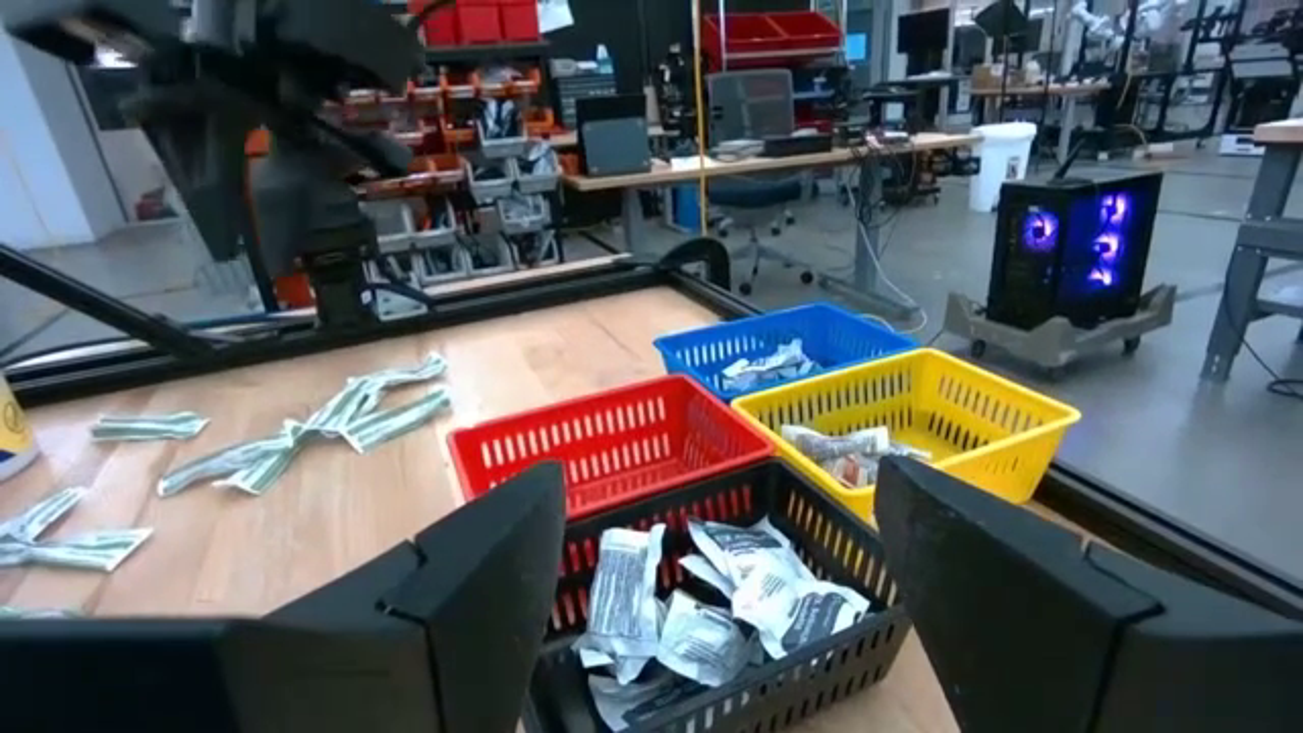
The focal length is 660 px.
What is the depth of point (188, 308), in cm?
310.0
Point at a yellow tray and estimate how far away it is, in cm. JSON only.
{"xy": [988, 426], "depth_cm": 38.8}
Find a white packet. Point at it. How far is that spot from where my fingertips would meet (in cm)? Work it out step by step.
Where the fingertips would meet: at (717, 485), depth ≈ 10.9 cm
White packet: at (703, 652), depth ≈ 25.2 cm
Forward = object depth - fingertip depth = 25.2 - 10.9 = 14.3 cm
Right of the fingertips ≈ 0.9 cm
Down from the fingertips ≈ 8.8 cm
Straight-line distance = sqrt(forward^2 + right^2 + down^2) = sqrt(14.3^2 + 0.9^2 + 8.8^2) = 16.8 cm
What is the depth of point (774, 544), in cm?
31.0
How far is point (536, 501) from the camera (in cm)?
8.8
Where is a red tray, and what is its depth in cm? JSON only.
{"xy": [648, 436], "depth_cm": 42.2}
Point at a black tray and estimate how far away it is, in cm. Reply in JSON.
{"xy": [788, 689], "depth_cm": 23.6}
